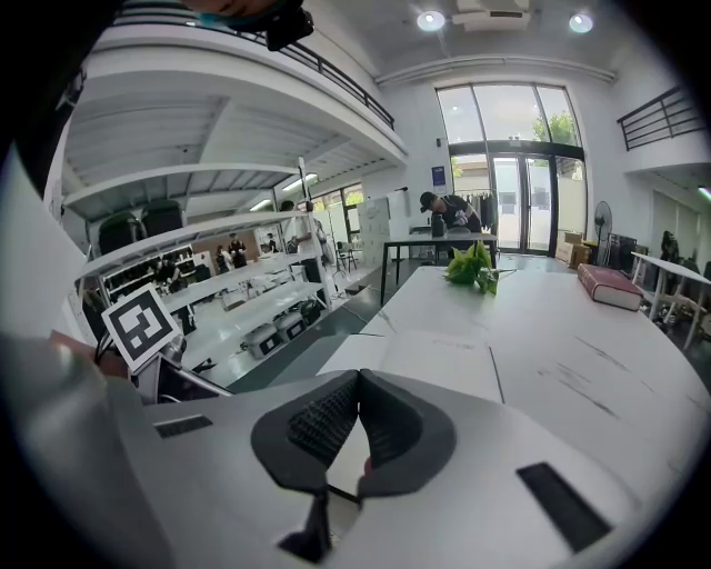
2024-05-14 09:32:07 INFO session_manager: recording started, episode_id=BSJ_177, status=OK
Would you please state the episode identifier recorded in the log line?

The episode identifier is BSJ_177.

Range to the point at (433, 356)? (Unit: centimetres)

21.5 cm.

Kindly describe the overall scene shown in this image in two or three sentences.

A wide-angle view shows a gripper with dark jaws in front of a white marbled table that holds a green leafy item and a thick red book. White shelving stands on the left, and a person in a dark cap leans over a table in the background. Tall windows and glass doors admit daylight at the far end of the room.

Checking: how far is the spot at pixel (259, 286) from my camera right now? (Unit: centimetres)

256.7 cm.

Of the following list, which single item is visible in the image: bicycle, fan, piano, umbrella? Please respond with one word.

Fan

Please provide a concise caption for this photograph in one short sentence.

A black-jawed gripper faces a white marbled table in a bright, high-ceilinged room.

